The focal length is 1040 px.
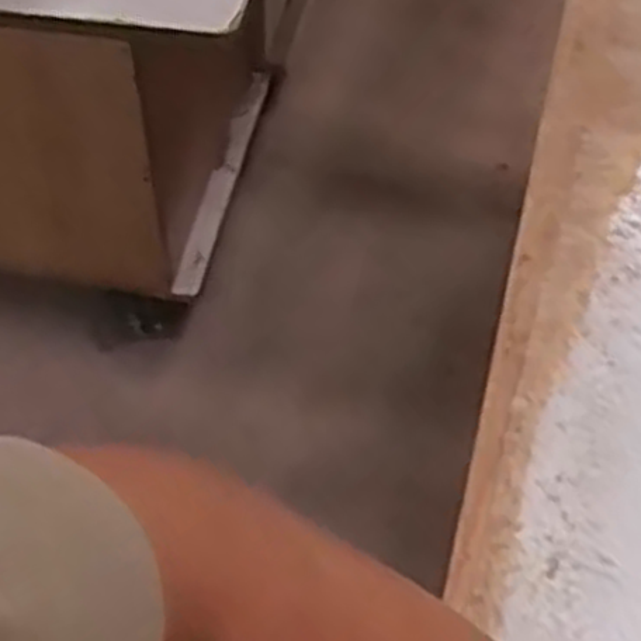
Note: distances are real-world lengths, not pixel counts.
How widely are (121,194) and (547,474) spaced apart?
103.0 cm

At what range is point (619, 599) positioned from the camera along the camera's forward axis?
1.625 feet

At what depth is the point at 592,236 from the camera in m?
0.618

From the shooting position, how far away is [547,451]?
0.533 meters

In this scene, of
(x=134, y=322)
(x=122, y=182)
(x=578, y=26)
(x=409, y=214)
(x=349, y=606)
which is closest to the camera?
(x=349, y=606)

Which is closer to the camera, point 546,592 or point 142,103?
point 546,592

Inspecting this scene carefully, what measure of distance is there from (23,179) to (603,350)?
1093 millimetres

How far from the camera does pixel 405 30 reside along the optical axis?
77.28 inches

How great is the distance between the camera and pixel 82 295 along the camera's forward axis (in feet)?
5.207

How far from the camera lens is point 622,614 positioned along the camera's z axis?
0.491 metres

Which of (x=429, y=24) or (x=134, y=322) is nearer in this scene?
(x=134, y=322)

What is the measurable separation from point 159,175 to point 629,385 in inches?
38.00

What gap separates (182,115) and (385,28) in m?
0.736

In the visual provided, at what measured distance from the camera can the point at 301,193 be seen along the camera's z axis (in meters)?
1.782

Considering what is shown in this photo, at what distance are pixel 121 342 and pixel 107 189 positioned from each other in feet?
0.885

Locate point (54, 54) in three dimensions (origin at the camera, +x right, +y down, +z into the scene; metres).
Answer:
(-0.337, -0.337, 1.267)

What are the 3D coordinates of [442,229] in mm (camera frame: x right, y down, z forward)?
(204, -157, 1809)

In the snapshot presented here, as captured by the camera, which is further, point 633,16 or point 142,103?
point 142,103

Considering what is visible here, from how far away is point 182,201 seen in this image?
4.804 ft

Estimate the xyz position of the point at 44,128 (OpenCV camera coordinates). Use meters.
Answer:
(-0.382, -0.265, 1.393)

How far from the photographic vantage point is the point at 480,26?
6.383 feet

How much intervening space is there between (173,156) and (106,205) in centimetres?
14.1

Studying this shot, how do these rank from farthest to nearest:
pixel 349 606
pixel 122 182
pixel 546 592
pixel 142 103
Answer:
1. pixel 122 182
2. pixel 142 103
3. pixel 546 592
4. pixel 349 606
